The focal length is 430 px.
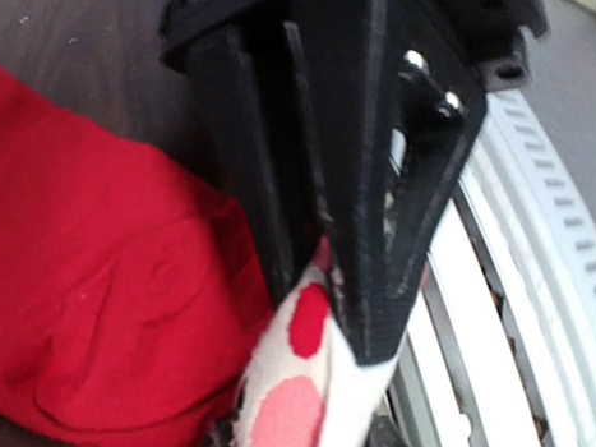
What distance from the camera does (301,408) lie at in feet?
0.234

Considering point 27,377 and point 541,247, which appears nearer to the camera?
point 27,377

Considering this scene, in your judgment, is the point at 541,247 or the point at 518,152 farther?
the point at 518,152

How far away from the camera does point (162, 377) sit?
95mm

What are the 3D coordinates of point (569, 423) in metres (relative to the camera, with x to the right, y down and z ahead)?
(0.099, 0.073, 0.124)

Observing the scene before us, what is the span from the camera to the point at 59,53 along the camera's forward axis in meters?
0.145

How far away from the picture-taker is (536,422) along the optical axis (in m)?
0.122

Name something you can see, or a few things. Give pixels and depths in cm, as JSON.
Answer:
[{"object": "white spotted cuff", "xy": [289, 408], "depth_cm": 7.1}]

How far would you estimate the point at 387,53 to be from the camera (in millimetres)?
70

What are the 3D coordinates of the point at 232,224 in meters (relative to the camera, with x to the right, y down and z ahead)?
(-0.018, 0.000, 0.120)

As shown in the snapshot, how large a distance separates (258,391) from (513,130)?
18.5cm

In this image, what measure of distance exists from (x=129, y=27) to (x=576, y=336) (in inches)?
8.87

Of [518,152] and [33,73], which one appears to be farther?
[518,152]

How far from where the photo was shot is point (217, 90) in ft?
0.309

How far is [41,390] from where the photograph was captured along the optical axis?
83 millimetres

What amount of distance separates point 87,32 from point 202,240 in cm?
11.3

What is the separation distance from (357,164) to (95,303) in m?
0.072

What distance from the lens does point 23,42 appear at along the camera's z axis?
0.142 metres
